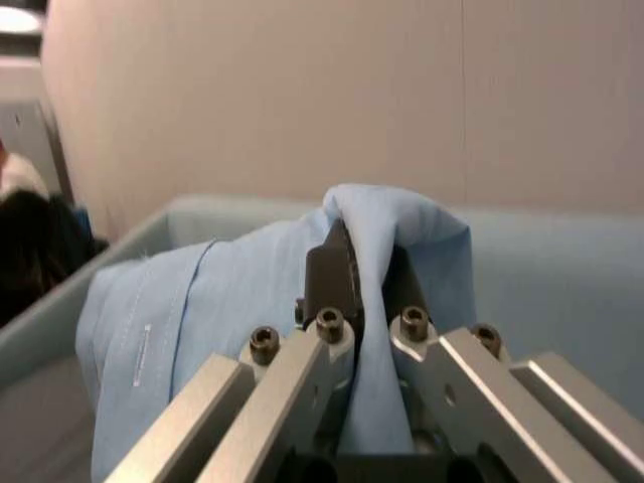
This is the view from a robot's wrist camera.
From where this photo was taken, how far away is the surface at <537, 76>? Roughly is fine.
466 mm
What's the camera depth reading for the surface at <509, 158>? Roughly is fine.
512 mm
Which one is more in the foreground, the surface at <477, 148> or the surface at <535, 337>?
The surface at <535, 337>
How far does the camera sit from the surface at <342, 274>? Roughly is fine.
115 mm
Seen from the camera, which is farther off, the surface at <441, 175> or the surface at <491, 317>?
The surface at <441, 175>
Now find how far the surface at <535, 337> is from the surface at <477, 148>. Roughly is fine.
263 mm
